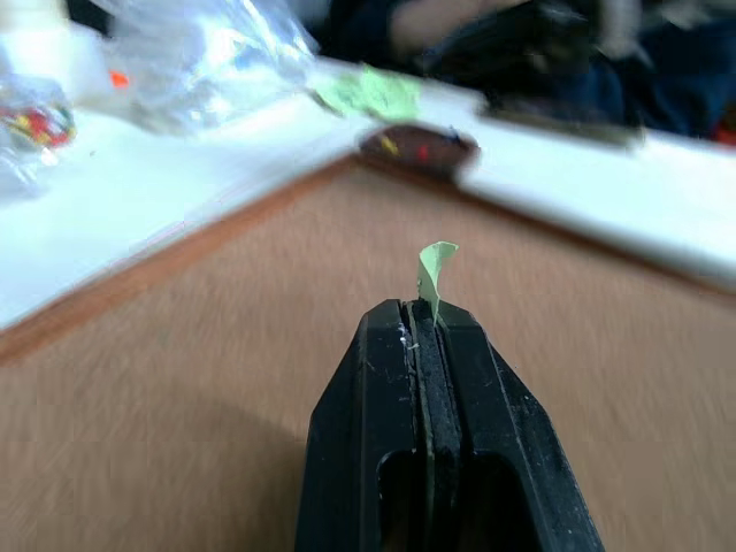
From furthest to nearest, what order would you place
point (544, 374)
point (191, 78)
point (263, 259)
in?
point (191, 78) > point (263, 259) > point (544, 374)

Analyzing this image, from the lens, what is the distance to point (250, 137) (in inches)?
15.68

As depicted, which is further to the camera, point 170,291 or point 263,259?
point 263,259

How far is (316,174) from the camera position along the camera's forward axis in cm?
32.7

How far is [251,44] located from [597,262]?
0.362m

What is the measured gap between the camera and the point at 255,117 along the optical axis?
0.438 meters

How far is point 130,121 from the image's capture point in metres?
0.401

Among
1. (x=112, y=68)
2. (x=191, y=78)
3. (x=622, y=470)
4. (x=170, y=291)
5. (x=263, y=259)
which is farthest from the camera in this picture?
(x=112, y=68)

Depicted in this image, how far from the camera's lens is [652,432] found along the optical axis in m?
0.175

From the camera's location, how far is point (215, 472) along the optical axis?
0.148 m

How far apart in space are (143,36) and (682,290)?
0.447 metres

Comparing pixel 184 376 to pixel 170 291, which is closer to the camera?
pixel 184 376

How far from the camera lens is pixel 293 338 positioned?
19.8cm

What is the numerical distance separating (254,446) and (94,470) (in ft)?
0.166

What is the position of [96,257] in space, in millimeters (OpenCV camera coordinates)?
(-149, -12, 247)

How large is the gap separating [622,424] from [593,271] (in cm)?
10.8

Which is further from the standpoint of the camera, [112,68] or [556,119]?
[556,119]

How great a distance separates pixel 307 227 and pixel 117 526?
176 millimetres

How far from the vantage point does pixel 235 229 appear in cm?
26.2

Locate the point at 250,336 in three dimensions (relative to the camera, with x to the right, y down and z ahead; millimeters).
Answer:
(-51, 25, 197)

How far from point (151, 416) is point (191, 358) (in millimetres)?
29

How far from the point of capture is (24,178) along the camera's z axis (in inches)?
11.53

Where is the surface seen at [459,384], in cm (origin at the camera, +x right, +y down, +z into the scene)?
(1.3, 1.5, 6.5)
